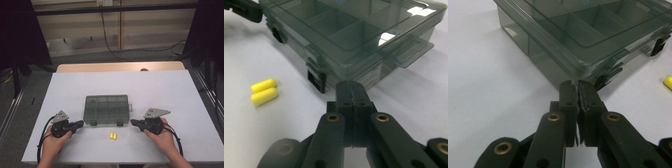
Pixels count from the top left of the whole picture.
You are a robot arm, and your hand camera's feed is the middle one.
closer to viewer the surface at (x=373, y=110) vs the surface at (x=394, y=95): the surface at (x=373, y=110)
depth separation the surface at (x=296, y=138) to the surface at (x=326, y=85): 33 mm
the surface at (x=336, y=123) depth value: 66 mm
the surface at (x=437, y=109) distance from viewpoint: 129 mm
